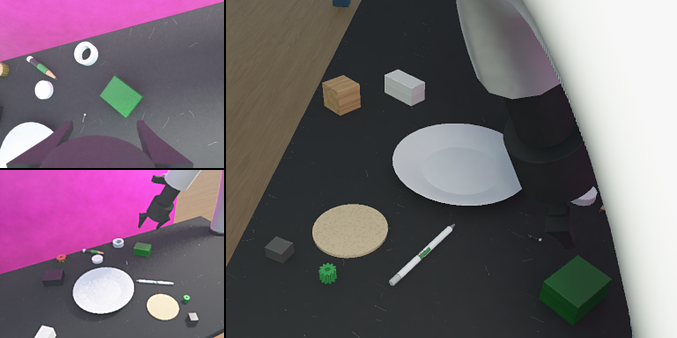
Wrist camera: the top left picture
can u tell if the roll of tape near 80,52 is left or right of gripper Left
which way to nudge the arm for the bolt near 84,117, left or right Left
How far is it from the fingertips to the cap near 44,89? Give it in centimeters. Around 24.1 cm
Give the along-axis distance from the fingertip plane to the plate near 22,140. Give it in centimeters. Around 15.6 cm
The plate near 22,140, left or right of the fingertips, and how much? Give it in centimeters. 22.1 cm to the left
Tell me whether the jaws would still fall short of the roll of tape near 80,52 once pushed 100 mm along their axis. Yes
